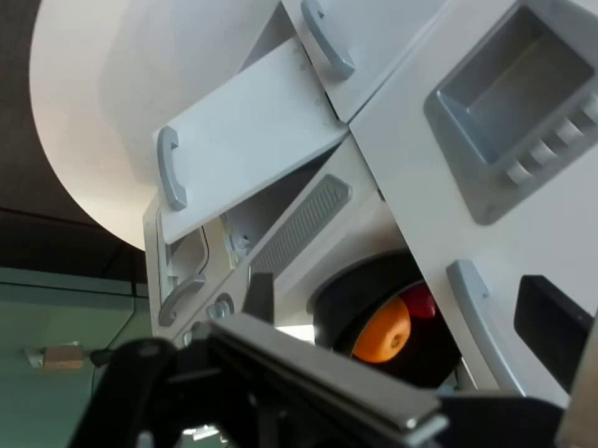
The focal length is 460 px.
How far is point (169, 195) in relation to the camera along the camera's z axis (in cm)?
52.7

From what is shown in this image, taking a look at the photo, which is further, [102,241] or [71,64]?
[102,241]

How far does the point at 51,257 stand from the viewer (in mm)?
2095

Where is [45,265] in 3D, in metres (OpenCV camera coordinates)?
(-1.154, 0.189, 2.119)

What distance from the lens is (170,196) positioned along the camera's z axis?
526 mm

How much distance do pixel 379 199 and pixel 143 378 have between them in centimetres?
33.5

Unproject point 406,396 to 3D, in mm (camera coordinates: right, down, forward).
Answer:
(20, 32, 83)

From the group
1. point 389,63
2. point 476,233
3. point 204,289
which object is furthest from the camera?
point 204,289

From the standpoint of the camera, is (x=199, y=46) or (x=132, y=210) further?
(x=132, y=210)

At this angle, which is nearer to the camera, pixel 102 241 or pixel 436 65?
pixel 436 65

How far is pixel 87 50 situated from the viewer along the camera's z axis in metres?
0.70

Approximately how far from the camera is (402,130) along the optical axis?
40.4cm

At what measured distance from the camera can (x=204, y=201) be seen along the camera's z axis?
517 millimetres

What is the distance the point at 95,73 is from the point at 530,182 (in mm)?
669

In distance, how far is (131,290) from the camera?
1.98 metres

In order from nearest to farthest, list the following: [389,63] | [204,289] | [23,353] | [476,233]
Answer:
[476,233]
[389,63]
[204,289]
[23,353]

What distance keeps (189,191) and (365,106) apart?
0.23m

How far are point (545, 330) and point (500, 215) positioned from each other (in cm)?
20.3

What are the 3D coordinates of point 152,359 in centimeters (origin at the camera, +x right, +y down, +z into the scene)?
(-3.4, 3.2, 10.8)

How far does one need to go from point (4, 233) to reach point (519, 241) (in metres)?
2.10

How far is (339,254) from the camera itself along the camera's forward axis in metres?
0.45

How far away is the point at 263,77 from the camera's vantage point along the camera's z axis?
1.845 feet

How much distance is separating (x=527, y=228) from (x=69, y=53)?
0.68m
